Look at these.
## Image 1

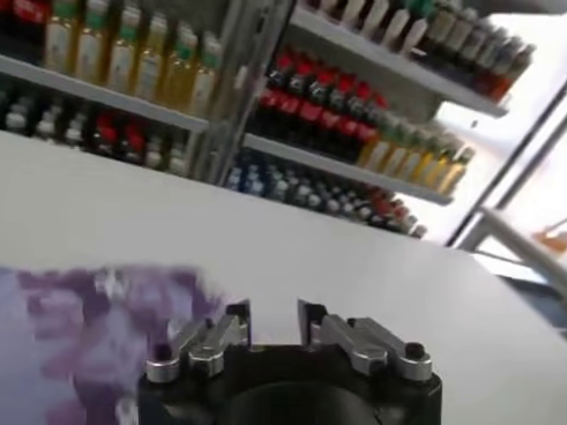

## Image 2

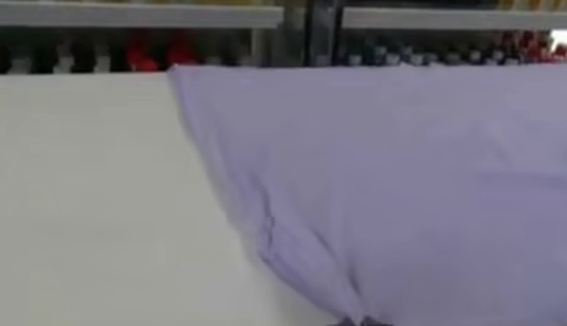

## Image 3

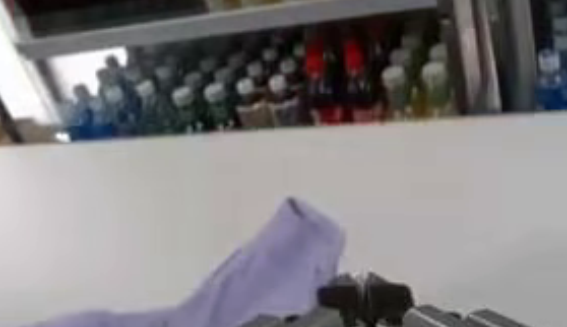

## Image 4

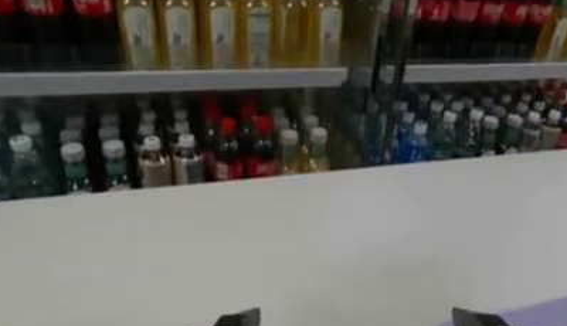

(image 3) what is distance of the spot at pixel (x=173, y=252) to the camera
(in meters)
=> 0.49 m
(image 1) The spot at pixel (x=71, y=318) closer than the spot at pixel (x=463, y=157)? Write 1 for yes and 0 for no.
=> 1
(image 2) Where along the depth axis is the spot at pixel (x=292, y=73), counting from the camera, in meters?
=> 0.51 m
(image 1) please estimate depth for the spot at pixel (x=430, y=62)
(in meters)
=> 1.24 m
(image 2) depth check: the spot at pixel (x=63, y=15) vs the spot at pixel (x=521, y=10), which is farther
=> the spot at pixel (x=521, y=10)
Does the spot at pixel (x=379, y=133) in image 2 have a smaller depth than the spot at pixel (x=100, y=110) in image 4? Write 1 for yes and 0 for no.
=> 1
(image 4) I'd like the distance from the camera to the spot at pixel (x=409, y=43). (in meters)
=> 0.90 m
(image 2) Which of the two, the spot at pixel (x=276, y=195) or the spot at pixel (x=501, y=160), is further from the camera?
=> the spot at pixel (x=501, y=160)
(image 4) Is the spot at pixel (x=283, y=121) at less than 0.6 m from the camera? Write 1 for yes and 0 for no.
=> 0
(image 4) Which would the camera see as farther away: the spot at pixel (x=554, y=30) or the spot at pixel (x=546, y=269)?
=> the spot at pixel (x=554, y=30)
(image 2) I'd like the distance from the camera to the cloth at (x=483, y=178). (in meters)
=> 0.37 m
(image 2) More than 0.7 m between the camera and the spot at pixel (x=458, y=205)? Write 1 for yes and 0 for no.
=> 0
